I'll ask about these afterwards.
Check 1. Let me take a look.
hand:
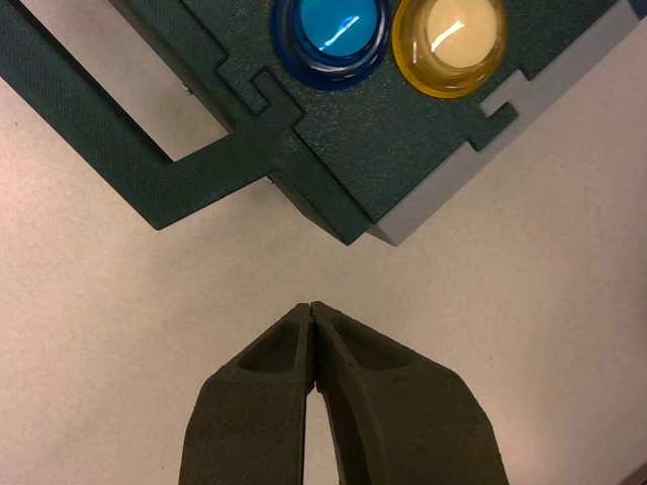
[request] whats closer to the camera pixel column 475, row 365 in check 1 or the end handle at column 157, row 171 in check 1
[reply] the end handle at column 157, row 171 in check 1
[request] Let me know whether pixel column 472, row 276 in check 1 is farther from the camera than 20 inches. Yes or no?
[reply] no
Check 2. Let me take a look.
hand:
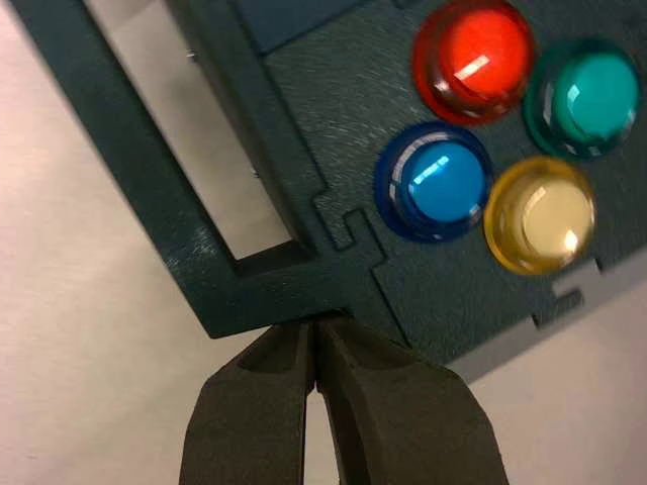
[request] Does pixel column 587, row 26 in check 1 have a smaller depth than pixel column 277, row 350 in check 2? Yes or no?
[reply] no
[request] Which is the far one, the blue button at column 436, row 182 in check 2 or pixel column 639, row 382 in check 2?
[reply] pixel column 639, row 382 in check 2
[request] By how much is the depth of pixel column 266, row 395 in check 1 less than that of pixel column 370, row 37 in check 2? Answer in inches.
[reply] 1.5 inches
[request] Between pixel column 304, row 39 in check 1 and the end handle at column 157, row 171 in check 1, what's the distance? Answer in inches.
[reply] 2.1 inches
